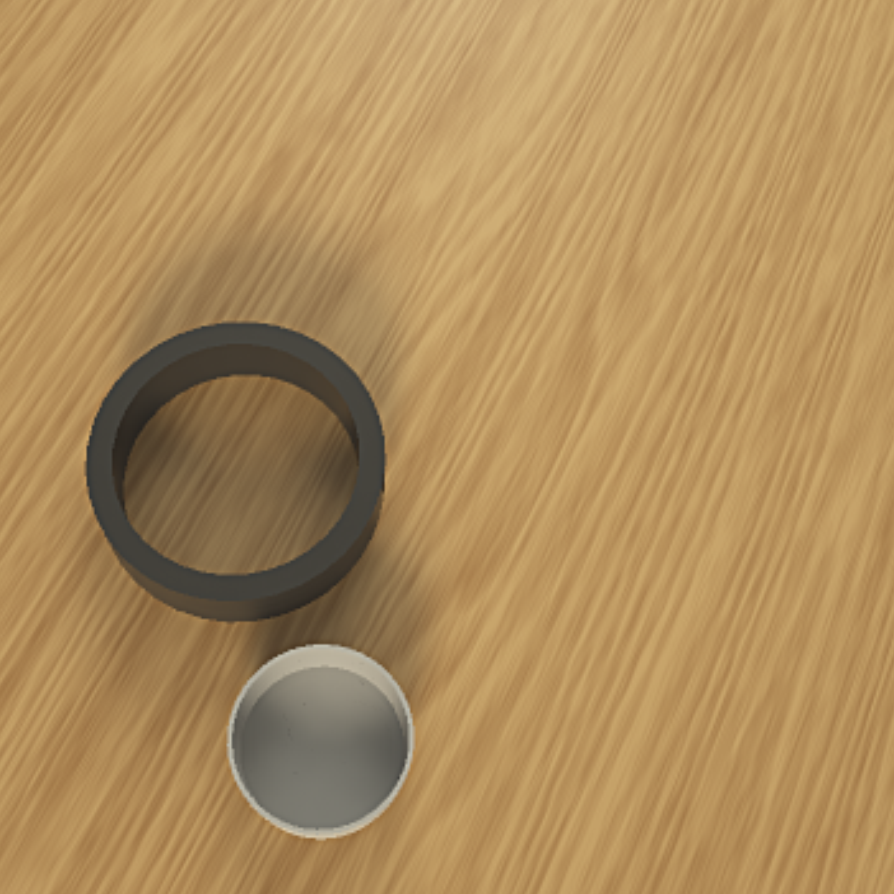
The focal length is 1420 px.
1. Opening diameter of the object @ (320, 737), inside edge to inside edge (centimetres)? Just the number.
5
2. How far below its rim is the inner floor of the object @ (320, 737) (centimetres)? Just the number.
2
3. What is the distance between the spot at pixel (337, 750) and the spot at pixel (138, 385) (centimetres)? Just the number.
13
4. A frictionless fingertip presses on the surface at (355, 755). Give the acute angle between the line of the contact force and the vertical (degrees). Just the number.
0
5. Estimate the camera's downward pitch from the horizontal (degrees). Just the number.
68
